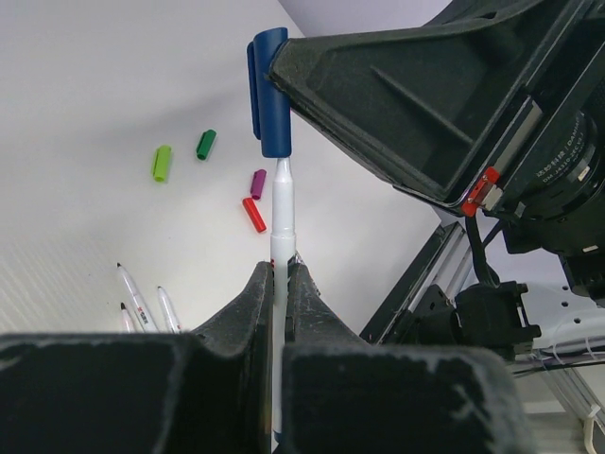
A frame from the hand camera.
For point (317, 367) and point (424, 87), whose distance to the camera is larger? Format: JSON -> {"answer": "point (424, 87)"}
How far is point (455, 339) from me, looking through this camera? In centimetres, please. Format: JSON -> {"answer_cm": 43.3}
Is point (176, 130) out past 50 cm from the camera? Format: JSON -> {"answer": false}
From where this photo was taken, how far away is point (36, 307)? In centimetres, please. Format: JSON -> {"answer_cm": 27.5}
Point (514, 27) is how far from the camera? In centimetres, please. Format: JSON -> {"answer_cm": 13.3}
